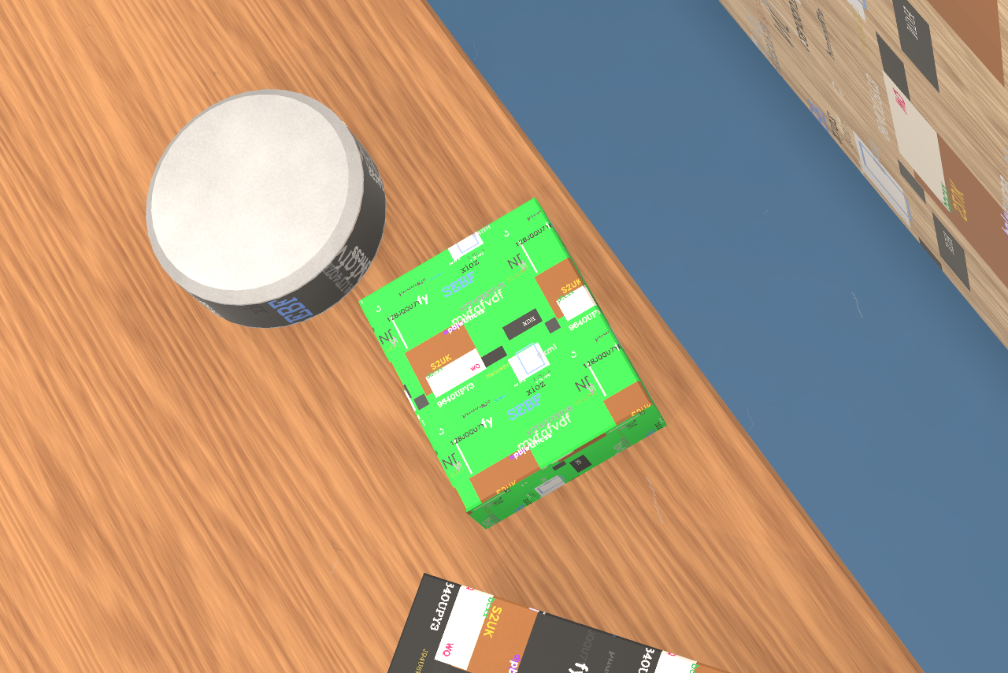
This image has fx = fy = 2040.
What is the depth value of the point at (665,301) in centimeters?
147.4 cm
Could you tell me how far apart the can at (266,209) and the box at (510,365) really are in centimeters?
11.0 cm
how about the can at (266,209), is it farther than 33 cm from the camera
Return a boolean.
true
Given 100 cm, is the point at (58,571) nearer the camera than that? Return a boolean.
true
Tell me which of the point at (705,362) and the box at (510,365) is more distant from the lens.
the point at (705,362)
